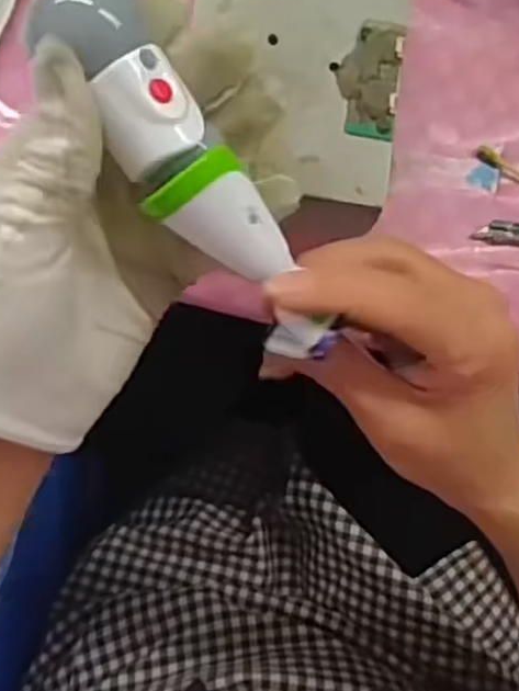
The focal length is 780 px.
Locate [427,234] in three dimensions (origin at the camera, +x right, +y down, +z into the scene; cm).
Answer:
(8.3, -5.5, 37.7)

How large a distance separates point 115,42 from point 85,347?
0.095 metres

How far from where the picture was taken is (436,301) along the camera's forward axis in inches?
9.75

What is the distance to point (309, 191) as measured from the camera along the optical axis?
31.9 cm

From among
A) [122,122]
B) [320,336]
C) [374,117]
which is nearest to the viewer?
[122,122]

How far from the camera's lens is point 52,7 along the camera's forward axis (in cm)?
22.5

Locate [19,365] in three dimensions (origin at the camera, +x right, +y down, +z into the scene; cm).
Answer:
(-7.3, 0.6, 24.1)

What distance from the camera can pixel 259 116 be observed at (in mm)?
249

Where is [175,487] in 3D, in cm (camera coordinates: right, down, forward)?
(-6.2, 10.4, 57.8)

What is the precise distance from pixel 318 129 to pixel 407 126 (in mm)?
80

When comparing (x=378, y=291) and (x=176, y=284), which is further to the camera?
(x=176, y=284)

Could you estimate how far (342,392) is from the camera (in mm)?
282

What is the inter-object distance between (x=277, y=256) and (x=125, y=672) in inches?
12.77

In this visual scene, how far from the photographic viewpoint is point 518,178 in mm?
381

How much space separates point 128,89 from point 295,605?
1.191ft

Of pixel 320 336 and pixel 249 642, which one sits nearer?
pixel 320 336

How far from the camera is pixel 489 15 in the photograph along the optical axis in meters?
0.391

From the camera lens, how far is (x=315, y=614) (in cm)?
48.8

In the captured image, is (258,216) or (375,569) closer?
(258,216)

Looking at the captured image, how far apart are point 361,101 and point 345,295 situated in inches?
4.71

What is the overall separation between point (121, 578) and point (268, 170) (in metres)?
0.323

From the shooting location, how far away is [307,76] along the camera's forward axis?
0.323 meters

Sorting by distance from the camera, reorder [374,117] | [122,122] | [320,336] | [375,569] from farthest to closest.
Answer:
[375,569]
[374,117]
[320,336]
[122,122]
